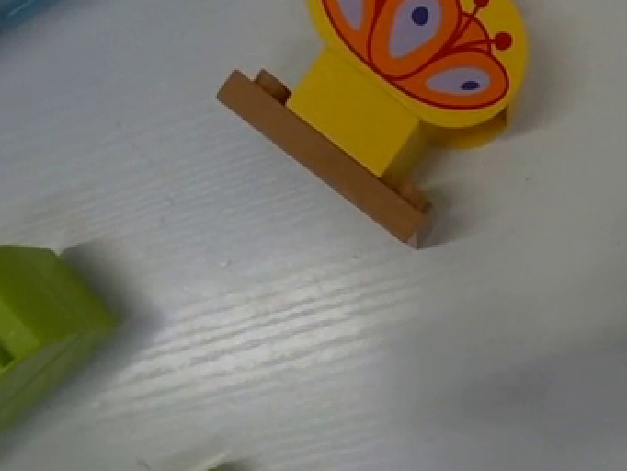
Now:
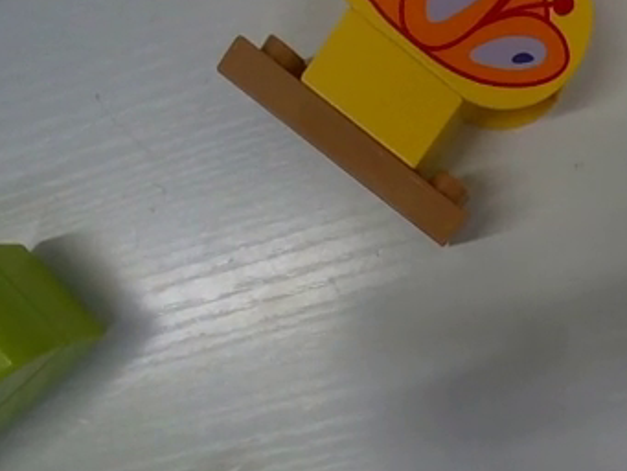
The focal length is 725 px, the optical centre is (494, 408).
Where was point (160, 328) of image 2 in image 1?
[167, 322]
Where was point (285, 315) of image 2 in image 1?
[275, 311]
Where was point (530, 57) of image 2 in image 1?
[476, 85]
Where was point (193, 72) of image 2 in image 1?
[199, 103]
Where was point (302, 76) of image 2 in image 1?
[287, 102]
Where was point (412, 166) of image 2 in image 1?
[378, 176]
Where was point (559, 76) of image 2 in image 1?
[502, 99]
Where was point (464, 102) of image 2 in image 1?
[421, 122]
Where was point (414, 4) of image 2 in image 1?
[379, 43]
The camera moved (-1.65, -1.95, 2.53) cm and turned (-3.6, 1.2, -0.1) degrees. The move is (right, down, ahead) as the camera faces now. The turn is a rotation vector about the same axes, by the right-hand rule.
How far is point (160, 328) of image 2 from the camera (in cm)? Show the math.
Match in image 1: (167, 322)
Lens distortion: small
Corrected for the turn = (167, 322) rotated by (3.6, -1.2, 0.1) degrees = (145, 274)
Shift in y = 274 − 328 = -54 px
Pixels from centre = 274 − 408 = -134 px
Depth = (focal length × move down − pixels from centre × move ahead) ÷ shift = (725 × (-1.95) − (-134) × 2.53) ÷ (-54) = (-1413.75 − (-339.02)) ÷ (-54) = -1074.73 ÷ (-54) = 19.9 cm
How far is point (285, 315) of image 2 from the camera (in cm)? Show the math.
Match in image 1: (275, 311)
Lens distortion: small
Corrected for the turn = (275, 311) rotated by (3.6, -1.2, 0.1) degrees = (256, 263)
Shift in y = 263 − 315 = -52 px
Pixels from centre = 263 − 408 = -145 px
Depth = (focal length × move down − pixels from centre × move ahead) ÷ shift = (725 × (-1.95) − (-145) × 2.53) ÷ (-52) = (-1413.75 − (-366.85)) ÷ (-52) = -1046.9 ÷ (-52) = 20.1 cm
